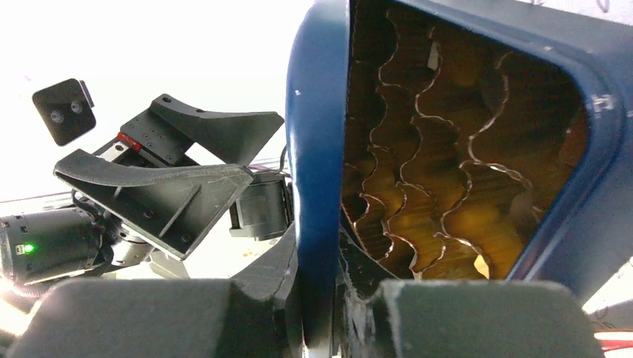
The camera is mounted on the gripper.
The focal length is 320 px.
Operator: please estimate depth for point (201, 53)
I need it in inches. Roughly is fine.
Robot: roughly 23 in
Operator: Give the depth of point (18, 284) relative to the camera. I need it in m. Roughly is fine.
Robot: roughly 0.24 m
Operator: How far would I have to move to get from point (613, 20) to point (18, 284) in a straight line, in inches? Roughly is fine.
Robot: roughly 15 in
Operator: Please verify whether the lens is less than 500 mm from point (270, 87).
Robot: no
